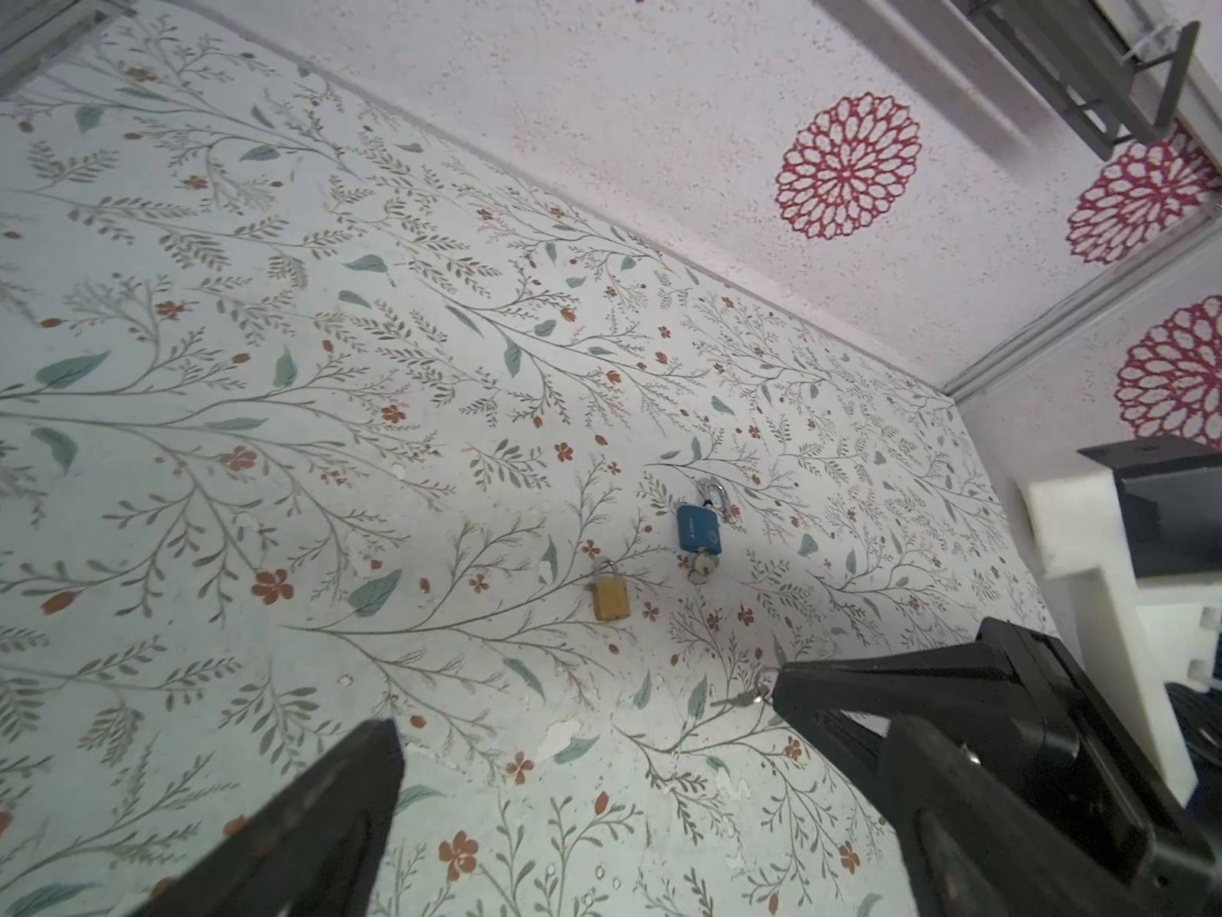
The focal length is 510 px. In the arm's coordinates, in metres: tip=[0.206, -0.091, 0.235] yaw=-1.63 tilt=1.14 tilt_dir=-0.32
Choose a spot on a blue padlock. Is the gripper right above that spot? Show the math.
Blue padlock: pixel (699, 529)
Going straight down, the gripper lands at: (413, 805)
Error right in the image ≈ 0.181 m
Error up in the image ≈ 0.184 m
Image right, in the arm's axes = (cos(yaw), sin(yaw)) = (cos(-1.63), sin(-1.63)) = (-0.059, -0.998)
Image up, in the arm's axes = (-sin(yaw), cos(yaw)) = (0.998, -0.059)
Move = error right × image right + error up × image up = 0.181 × (-0.059, -0.998) + 0.184 × (0.998, -0.059) = (0.173, -0.191) m
New position = tip + move = (0.206, -0.091) + (0.173, -0.191) = (0.379, -0.282) m
Length of the move = √(0.173² + (-0.191)²) = 0.258 m
Lined up (within 0.02 m)? 0.258 ≥ 0.02, so no
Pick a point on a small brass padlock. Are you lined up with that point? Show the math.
Small brass padlock: pixel (610, 596)
Going straight down, the gripper lands at: (413, 805)
Error right in the image ≈ 0.103 m
Error up in the image ≈ 0.118 m
Image right, in the arm's axes = (cos(yaw), sin(yaw)) = (cos(-1.63), sin(-1.63)) = (-0.059, -0.998)
Image up, in the arm's axes = (-sin(yaw), cos(yaw)) = (0.998, -0.059)
Move = error right × image right + error up × image up = 0.103 × (-0.059, -0.998) + 0.118 × (0.998, -0.059) = (0.112, -0.110) m
New position = tip + move = (0.206, -0.091) + (0.112, -0.110) = (0.318, -0.201) m
Length of the move = √(0.112² + (-0.110)²) = 0.157 m
Lined up (within 0.02 m)? 0.157 ≥ 0.02, so no
